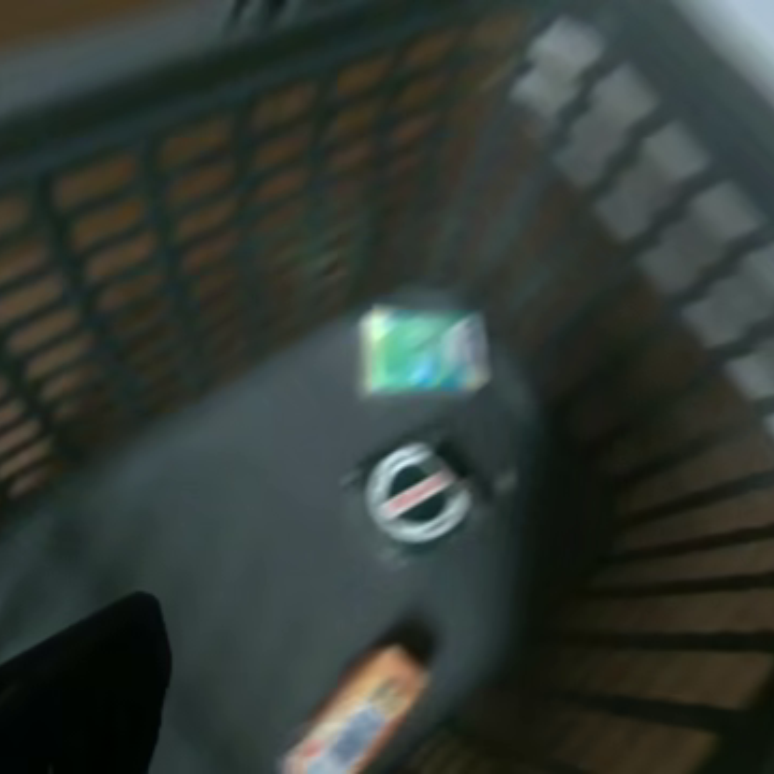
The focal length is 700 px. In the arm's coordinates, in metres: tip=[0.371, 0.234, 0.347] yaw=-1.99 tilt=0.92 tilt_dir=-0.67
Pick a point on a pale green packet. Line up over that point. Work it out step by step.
Pale green packet: at (424, 353)
Going straight down, the gripper lands at: (285, 682)
Gap right in the image ≈ 0.061 m
Gap up in the image ≈ 0.193 m
Image right, in the arm's axes = (cos(yaw), sin(yaw)) = (cos(-1.99), sin(-1.99)) = (-0.407, -0.913)
Image up, in the arm's axes = (-sin(yaw), cos(yaw)) = (0.913, -0.407)
Move = gap right × image right + gap up × image up = 0.061 × (-0.407, -0.913) + 0.193 × (0.913, -0.407) = (0.151, -0.134) m
Target = tip + move = (0.371, 0.234) + (0.151, -0.134) = (0.522, 0.100) m
Distance to move = √(0.151² + (-0.134)²) = 0.202 m
Lined up before moving (within 0.02 m)? 0.202 ≥ 0.02, so no
